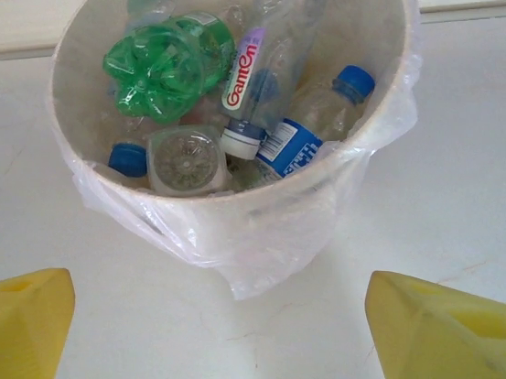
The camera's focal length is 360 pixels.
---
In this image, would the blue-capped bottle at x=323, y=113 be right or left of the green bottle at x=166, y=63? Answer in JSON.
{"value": "right"}

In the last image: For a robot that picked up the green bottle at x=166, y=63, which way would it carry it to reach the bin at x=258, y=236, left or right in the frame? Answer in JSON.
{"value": "right"}

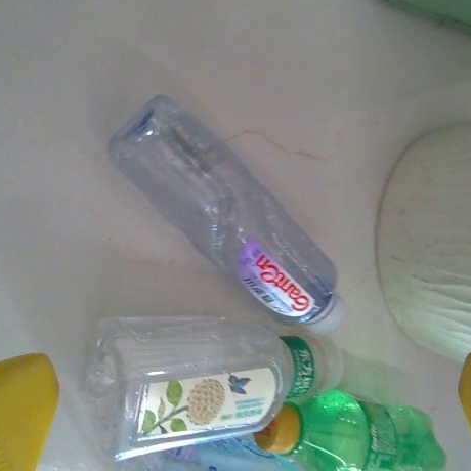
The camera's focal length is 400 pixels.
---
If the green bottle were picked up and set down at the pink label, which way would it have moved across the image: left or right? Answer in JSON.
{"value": "left"}

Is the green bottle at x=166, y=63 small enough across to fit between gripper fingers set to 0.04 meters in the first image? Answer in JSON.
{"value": false}

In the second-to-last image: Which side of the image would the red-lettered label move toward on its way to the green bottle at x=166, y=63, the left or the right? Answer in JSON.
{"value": "left"}

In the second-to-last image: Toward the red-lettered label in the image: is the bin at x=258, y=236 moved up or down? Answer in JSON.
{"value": "up"}

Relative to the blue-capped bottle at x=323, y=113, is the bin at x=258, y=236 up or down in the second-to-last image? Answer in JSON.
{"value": "down"}

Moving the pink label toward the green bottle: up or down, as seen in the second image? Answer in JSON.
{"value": "down"}

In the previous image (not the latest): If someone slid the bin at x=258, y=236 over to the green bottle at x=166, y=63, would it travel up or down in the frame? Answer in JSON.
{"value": "up"}

